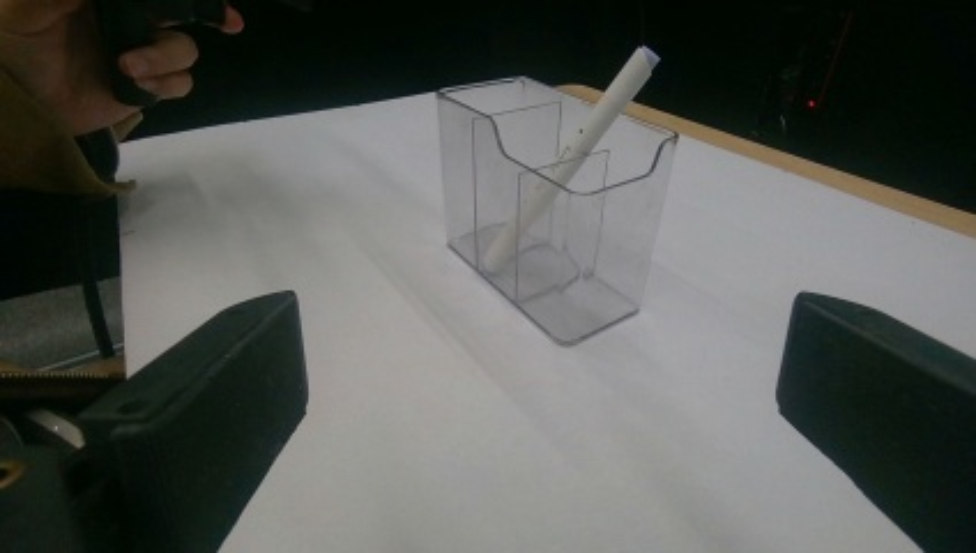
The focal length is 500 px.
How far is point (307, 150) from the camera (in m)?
0.48
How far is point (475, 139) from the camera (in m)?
0.26
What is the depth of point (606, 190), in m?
0.21
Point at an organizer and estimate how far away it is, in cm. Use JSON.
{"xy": [572, 277], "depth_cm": 23.5}
